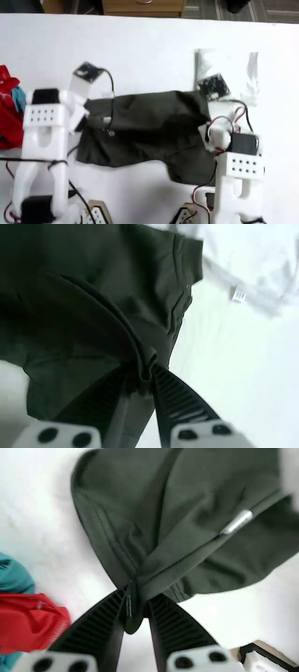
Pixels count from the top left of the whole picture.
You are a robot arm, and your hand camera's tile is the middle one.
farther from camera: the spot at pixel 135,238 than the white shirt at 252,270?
no
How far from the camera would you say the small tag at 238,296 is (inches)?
9.3 inches
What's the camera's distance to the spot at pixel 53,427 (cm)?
7.5 centimeters
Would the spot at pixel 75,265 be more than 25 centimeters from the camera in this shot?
no
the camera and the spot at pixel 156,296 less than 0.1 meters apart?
no
